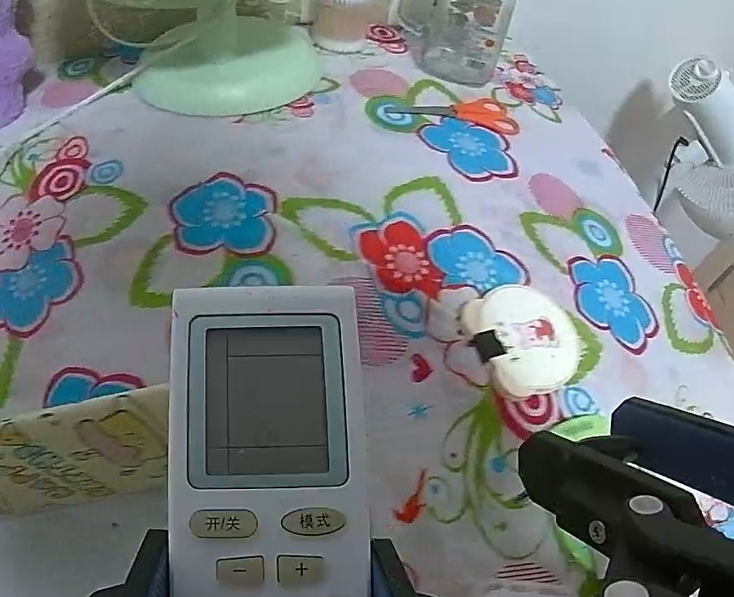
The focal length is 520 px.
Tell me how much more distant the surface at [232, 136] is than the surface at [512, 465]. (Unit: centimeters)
11.7 centimeters more distance.
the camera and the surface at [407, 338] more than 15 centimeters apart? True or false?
True.
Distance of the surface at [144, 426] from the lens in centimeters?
16.7 centimeters, roughly.
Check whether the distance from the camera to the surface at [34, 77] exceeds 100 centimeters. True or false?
False.
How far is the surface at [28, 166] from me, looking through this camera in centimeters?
About 35.0 centimeters.
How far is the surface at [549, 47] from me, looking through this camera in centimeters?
Looks like 64.8 centimeters.
